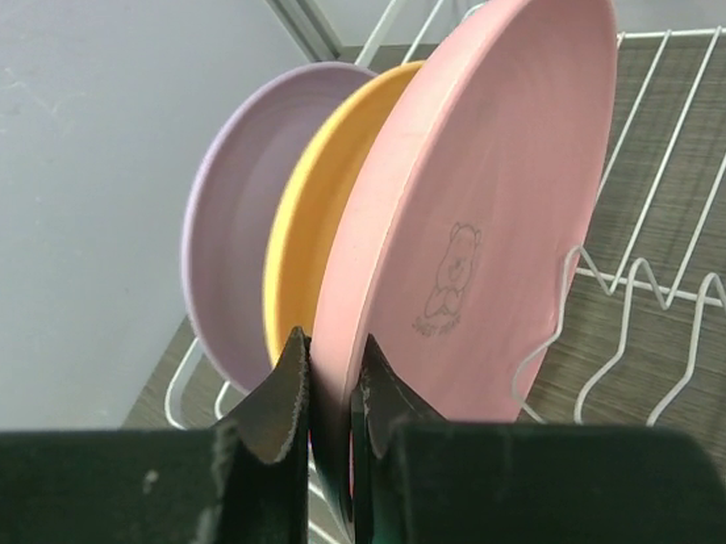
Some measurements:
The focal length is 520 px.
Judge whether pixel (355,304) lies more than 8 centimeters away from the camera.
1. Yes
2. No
1
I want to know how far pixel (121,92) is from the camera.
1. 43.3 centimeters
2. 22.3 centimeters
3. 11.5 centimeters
1
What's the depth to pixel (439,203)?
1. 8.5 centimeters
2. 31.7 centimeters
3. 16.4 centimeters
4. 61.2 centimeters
3
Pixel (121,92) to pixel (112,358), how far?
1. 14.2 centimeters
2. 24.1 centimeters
2
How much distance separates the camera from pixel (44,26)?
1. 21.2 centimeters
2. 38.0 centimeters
2
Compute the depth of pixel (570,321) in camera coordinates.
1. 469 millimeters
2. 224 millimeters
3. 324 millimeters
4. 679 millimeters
3
